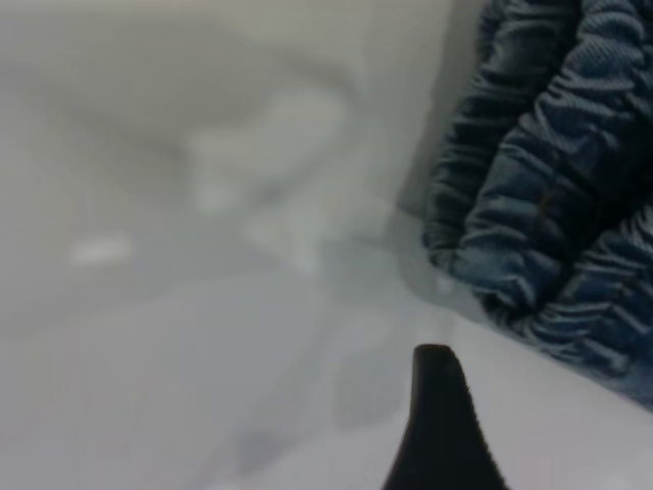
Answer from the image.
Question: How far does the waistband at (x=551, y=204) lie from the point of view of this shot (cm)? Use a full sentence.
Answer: Measured from the camera, the waistband at (x=551, y=204) is 15.8 centimetres away.

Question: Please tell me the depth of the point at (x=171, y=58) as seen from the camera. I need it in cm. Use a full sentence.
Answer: The point at (x=171, y=58) appears at a camera distance of 15.4 centimetres.

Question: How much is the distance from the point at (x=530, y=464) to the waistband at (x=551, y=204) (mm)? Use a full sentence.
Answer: The distance separating the point at (x=530, y=464) and the waistband at (x=551, y=204) is roughly 110 millimetres.

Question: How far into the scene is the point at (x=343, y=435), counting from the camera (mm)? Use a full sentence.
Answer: The distance between the lens and the point at (x=343, y=435) is 190 millimetres.

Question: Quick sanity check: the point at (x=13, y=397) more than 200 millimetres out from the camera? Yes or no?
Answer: no

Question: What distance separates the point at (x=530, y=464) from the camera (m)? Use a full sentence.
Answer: The z-distance from the camera to the point at (x=530, y=464) is 0.223 metres.

